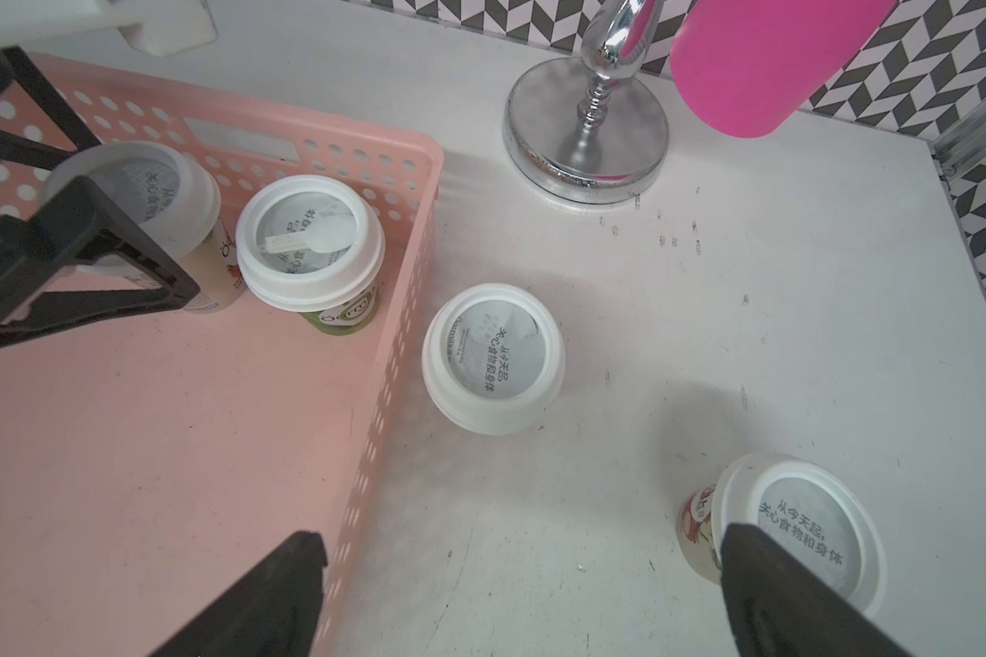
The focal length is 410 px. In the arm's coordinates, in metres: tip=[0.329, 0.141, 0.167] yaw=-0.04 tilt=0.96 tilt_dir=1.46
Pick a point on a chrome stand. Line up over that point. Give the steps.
Chrome stand: at (591, 147)
Where the gripper would land: (472, 541)
Offset right in the picture ≈ 0.091 m
Offset up in the picture ≈ 0.276 m
Picture right, in the arm's axes = (cos(yaw), sin(yaw)) = (cos(-0.04), sin(-0.04)) = (0.999, -0.040)
Picture up, in the arm's axes = (-sin(yaw), cos(yaw)) = (0.040, 0.999)
Move = offset right × picture right + offset up × picture up = 0.091 × (0.999, -0.040) + 0.276 × (0.040, 0.999) = (0.102, 0.272) m
New position = tip + move = (0.329, 0.141) + (0.102, 0.272) = (0.431, 0.413) m
Distance to move = √(0.102² + 0.272²) = 0.290 m
Lined up before the move (within 0.02 m)? 0.290 ≥ 0.02, so no
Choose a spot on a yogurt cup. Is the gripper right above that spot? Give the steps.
Yogurt cup: at (322, 287)
Where the gripper would land: (472, 541)
Offset right in the picture ≈ -0.083 m
Offset up in the picture ≈ 0.104 m
Picture right, in the arm's axes = (cos(yaw), sin(yaw)) = (cos(-0.04), sin(-0.04)) = (0.999, -0.040)
Picture up, in the arm's axes = (-sin(yaw), cos(yaw)) = (0.040, 0.999)
Move = offset right × picture right + offset up × picture up = -0.083 × (0.999, -0.040) + 0.104 × (0.040, 0.999) = (-0.079, 0.107) m
New position = tip + move = (0.329, 0.141) + (-0.079, 0.107) = (0.250, 0.248) m
Distance to move = √((-0.079)² + 0.107²) = 0.133 m
Lined up (within 0.02 m)? 0.133 ≥ 0.02, so no
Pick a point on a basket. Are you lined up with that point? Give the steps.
Basket: at (46, 460)
Where the gripper would land: (472, 541)
Offset right in the picture ≈ -0.233 m
Offset up in the picture ≈ 0.035 m
Picture right, in the arm's axes = (cos(yaw), sin(yaw)) = (cos(-0.04), sin(-0.04)) = (0.999, -0.040)
Picture up, in the arm's axes = (-sin(yaw), cos(yaw)) = (0.040, 0.999)
Move = offset right × picture right + offset up × picture up = -0.233 × (0.999, -0.040) + 0.035 × (0.040, 0.999) = (-0.231, 0.044) m
New position = tip + move = (0.329, 0.141) + (-0.231, 0.044) = (0.098, 0.185) m
Distance to move = √((-0.231)² + 0.044²) = 0.235 m
Lined up (within 0.02 m)? 0.235 ≥ 0.02, so no
